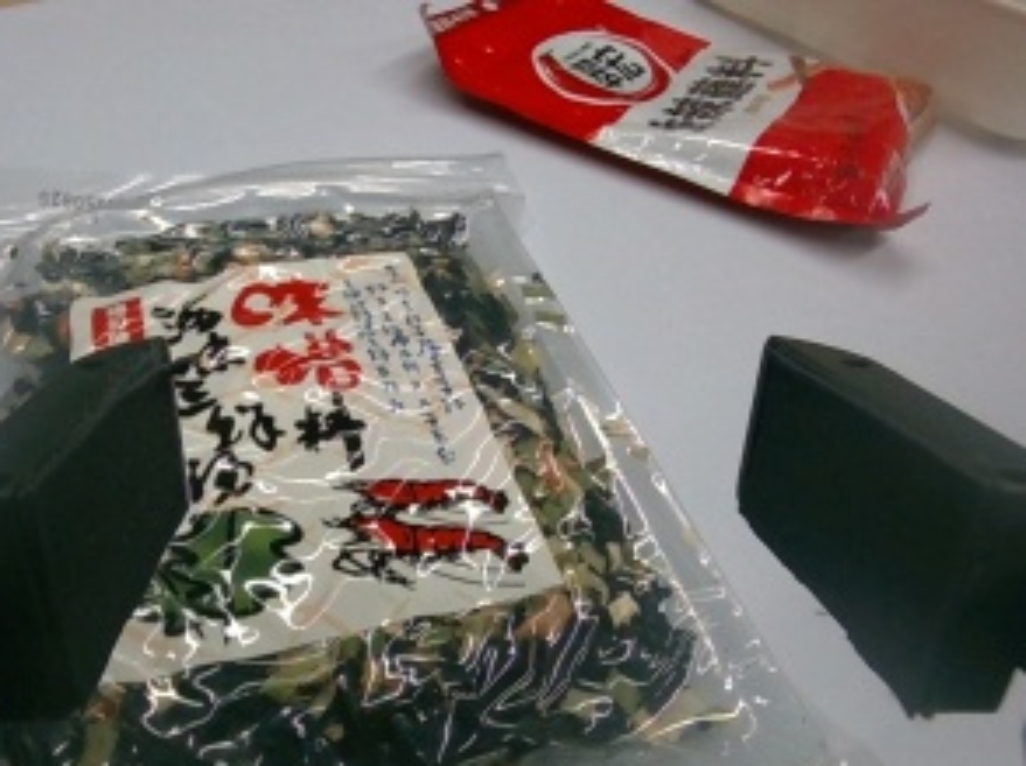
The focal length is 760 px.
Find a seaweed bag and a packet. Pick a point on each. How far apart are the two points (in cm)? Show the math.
Seaweed bag: pixel (439, 648), depth ≈ 15.2 cm
Packet: pixel (786, 131), depth ≈ 30.0 cm
Difference across the image ≈ 21.5 cm
Depth difference = 30.0 − 15.2 = 14.8 cm
Distance = √(difference across the image² + depth difference²) = √(21.5² + 14.8²) = 26.1 cm
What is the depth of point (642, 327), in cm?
24.3
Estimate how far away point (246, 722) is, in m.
0.14
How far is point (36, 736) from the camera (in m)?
0.13
